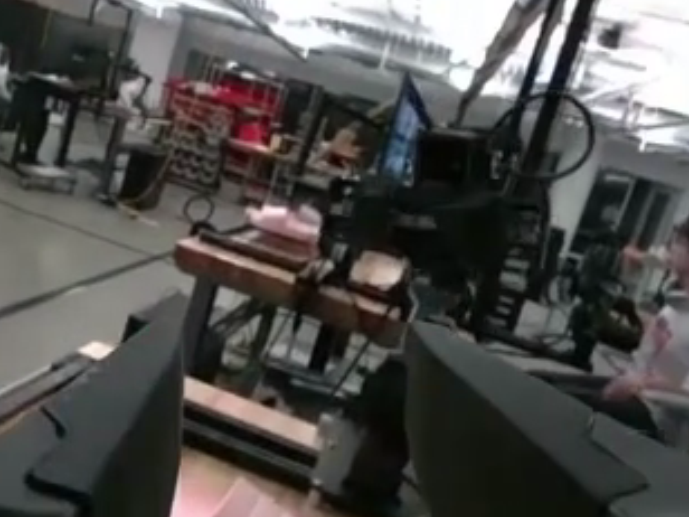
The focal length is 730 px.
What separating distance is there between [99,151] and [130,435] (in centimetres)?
620.0

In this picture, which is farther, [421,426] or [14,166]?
[14,166]

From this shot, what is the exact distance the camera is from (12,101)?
212.14 inches

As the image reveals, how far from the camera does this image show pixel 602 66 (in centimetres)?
557.9

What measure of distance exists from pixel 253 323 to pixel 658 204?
3755mm

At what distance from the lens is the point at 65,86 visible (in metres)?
5.344

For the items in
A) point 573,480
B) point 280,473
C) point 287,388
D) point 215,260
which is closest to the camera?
point 573,480

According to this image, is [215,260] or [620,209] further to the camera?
[620,209]

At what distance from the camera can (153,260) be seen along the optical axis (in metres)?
5.062

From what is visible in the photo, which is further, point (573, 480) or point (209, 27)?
point (209, 27)

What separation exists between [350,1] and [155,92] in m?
1.677

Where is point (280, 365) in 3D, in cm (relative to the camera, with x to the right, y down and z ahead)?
(-27.1, 43.7, 297.3)

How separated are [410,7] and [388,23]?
0.193 meters

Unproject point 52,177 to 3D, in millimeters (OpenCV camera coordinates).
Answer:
(-2449, -672, 5773)

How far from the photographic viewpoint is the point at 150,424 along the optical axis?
7.5 cm

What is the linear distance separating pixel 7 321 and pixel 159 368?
3.590m

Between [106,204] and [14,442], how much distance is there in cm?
635.9

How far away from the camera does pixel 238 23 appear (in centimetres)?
553.1

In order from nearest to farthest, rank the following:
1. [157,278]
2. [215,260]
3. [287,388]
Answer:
[215,260]
[287,388]
[157,278]

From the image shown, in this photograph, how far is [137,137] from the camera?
5.680 meters

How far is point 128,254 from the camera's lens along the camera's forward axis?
197.04 inches

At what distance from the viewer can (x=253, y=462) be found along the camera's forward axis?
2.590 feet

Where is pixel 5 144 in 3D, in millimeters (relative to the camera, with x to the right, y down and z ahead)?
(-2795, -938, 5609)
